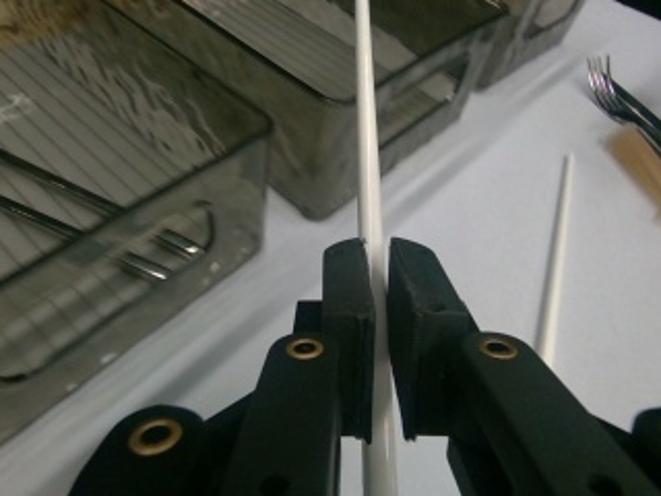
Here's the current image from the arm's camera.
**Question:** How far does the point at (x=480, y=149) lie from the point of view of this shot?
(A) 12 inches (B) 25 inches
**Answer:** (A)

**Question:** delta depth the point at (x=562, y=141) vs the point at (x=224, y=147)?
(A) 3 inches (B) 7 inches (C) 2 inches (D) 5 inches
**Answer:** (D)

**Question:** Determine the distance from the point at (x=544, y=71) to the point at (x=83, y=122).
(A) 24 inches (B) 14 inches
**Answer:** (B)

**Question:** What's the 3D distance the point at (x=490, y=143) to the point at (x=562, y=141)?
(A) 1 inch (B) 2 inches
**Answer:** (B)

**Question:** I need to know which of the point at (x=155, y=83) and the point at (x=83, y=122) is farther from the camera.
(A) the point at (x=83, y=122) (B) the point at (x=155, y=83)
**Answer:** (A)

